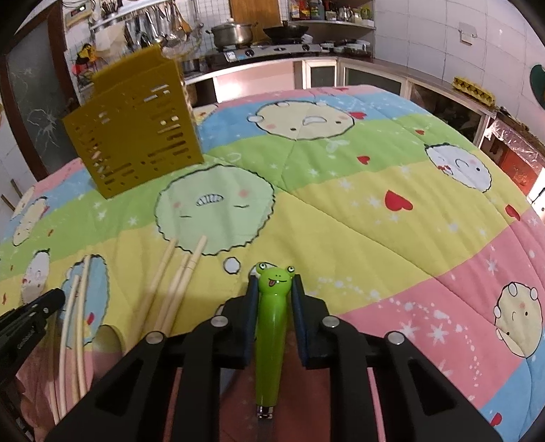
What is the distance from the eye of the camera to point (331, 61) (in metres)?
1.149

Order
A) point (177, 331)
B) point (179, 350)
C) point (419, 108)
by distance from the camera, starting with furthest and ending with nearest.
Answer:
1. point (419, 108)
2. point (177, 331)
3. point (179, 350)

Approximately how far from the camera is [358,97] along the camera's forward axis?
34.1cm

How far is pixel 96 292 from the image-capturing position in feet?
0.441

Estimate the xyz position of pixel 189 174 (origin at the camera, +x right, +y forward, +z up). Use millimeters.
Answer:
(-92, 223, 52)

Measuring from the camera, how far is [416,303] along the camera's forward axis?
0.110m

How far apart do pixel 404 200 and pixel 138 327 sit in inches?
9.20

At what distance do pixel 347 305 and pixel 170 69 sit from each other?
0.257 metres

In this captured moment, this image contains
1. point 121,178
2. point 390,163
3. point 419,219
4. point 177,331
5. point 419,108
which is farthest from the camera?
point 419,108

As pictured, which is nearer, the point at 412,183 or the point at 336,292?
the point at 336,292

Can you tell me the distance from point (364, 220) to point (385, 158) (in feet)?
0.312

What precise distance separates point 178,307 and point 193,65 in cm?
152.2

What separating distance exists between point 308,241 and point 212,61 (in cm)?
140.3

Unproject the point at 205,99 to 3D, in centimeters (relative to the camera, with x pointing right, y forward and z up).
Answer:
(-36.8, 100.3, 66.5)

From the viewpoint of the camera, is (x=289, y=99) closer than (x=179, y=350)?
No

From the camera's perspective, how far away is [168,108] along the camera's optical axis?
0.621 ft

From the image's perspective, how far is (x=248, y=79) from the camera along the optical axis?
1031 millimetres

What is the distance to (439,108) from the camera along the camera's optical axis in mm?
1012

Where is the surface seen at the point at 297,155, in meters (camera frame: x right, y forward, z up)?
(0.026, 0.224, 0.071)

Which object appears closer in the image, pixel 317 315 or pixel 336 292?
pixel 317 315

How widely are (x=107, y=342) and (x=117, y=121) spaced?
0.704 feet

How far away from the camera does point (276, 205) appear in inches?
7.12

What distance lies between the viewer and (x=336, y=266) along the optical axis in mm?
137
